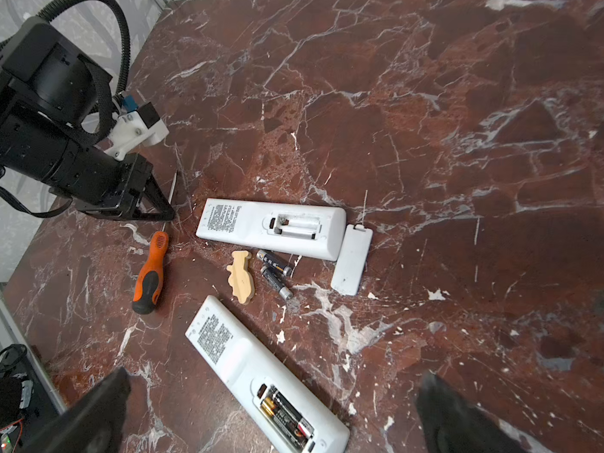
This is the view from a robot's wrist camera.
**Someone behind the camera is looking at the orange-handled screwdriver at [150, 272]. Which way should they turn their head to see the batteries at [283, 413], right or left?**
Right

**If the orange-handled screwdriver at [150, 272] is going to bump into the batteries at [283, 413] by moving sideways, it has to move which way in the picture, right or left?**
Right

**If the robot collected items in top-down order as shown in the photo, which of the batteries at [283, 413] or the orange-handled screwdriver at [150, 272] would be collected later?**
The batteries

